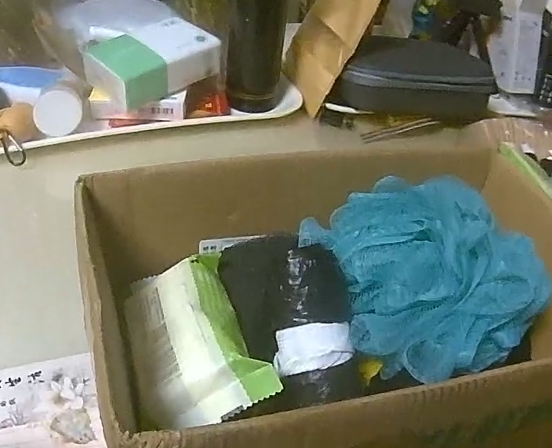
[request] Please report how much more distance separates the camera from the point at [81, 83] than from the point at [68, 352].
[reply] 9.5 inches
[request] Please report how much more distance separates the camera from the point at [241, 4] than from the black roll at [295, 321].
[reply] 14.0 inches
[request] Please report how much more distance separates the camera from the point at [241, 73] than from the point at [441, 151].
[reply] 12.8 inches
